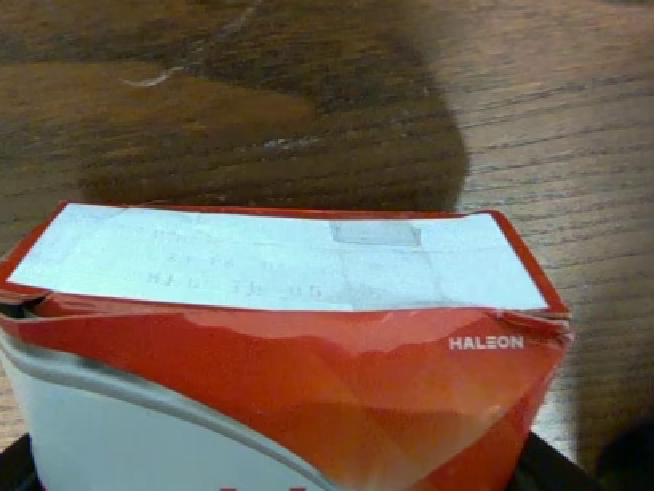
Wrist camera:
The distance between the lens and the spot at <112, 56> is 75 millimeters.
Along the camera's viewing axis, the spot at <56, 381> is 55 millimeters out.
Compared with the spot at <186, 231>, the spot at <651, 277> is farther from the lens by 37 millimeters.
From the lens, the spot at <461, 95> is about 85 millimeters away.
The spot at <496, 274> lies at roughly 69 millimeters from the camera.
The distance separating the spot at <461, 95> and the spot at <56, 381> is roughly 71 millimeters.
The distance separating the spot at <45, 231> and the spot at <651, 277> is roughly 107 millimeters.
From where the picture was taken, the spot at <45, 231> is about 66 millimeters away.
